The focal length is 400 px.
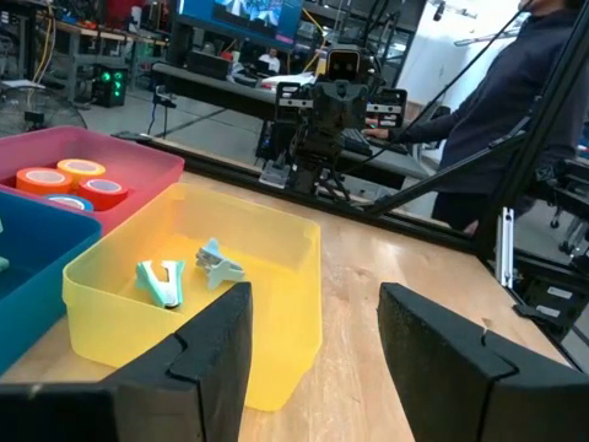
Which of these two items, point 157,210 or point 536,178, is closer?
point 157,210

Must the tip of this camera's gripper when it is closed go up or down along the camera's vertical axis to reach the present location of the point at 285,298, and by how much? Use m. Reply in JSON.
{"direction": "down", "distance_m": 0.063}

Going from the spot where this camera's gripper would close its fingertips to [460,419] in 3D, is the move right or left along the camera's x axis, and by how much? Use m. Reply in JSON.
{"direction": "right", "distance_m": 0.023}

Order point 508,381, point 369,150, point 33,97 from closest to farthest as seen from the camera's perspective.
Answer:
point 508,381
point 369,150
point 33,97

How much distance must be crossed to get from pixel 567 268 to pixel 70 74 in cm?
406.7

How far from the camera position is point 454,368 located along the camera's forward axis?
69 millimetres

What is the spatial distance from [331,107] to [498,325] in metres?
0.360

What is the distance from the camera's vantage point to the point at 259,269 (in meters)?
0.470

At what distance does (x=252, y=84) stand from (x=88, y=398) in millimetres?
1201

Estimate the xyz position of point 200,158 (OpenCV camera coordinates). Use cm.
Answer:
(-18.8, -12.3, 78.6)

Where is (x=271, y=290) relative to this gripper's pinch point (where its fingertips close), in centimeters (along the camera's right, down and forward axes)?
(-3.0, 5.6, 33.0)

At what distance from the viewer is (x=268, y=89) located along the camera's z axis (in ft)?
3.857

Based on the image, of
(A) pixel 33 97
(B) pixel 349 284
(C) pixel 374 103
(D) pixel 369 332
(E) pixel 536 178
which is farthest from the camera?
(A) pixel 33 97

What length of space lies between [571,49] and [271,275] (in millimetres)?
607

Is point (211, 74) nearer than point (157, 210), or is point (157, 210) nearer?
point (157, 210)

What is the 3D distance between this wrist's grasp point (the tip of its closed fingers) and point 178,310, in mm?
283

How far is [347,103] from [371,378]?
1.111ft

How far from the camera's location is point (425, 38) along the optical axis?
144.45 inches

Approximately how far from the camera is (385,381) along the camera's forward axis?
1.168 ft

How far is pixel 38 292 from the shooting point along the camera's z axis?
0.253m

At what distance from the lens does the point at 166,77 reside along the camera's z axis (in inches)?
43.84

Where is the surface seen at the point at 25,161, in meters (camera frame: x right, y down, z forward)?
(-0.348, -0.077, 0.495)

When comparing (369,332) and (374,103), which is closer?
(369,332)

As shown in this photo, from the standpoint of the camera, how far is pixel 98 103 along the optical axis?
3941 millimetres

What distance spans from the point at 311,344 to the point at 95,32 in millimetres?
4283

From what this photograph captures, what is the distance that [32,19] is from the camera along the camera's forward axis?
3470mm

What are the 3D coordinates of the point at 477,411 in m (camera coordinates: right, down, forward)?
(0.028, 0.030, 0.062)
